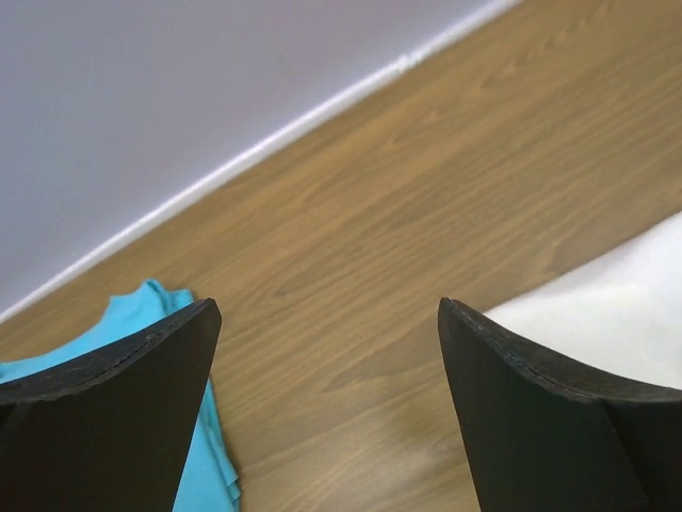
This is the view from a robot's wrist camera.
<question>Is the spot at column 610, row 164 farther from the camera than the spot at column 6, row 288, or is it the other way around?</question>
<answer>The spot at column 6, row 288 is farther.</answer>
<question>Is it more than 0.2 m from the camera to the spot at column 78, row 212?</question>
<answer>yep</answer>
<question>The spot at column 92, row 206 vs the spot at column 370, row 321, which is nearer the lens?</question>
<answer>the spot at column 370, row 321</answer>
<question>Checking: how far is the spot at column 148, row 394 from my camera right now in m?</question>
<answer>About 0.098 m from the camera.</answer>
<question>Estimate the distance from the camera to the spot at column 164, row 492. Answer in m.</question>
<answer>Maybe 0.107 m.</answer>
